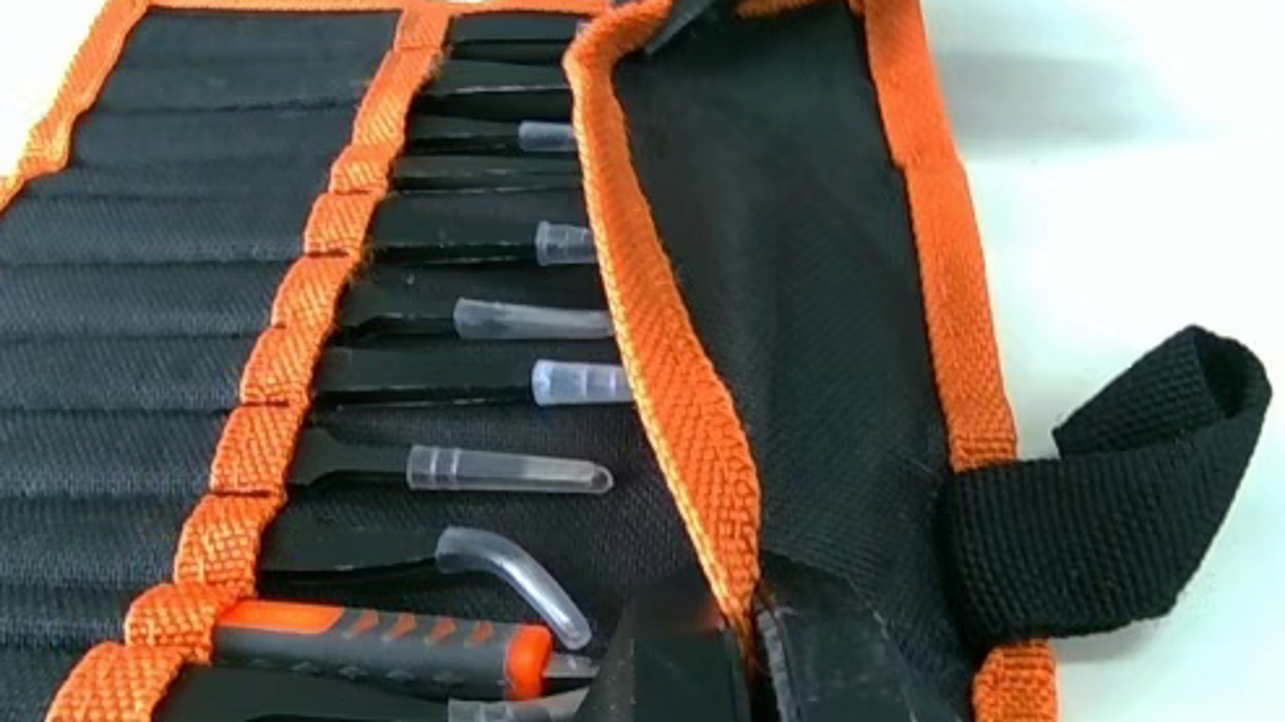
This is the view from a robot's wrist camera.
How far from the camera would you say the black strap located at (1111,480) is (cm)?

11.9 centimeters.

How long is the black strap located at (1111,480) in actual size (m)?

0.043 meters.

